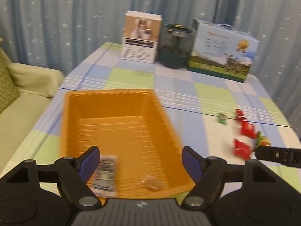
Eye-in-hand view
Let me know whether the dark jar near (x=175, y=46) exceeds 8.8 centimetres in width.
yes

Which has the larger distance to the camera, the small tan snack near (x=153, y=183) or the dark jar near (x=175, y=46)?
the dark jar

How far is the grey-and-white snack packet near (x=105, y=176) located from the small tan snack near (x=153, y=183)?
approximately 8.7 centimetres

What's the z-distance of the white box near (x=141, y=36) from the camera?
approximately 65.7 centimetres

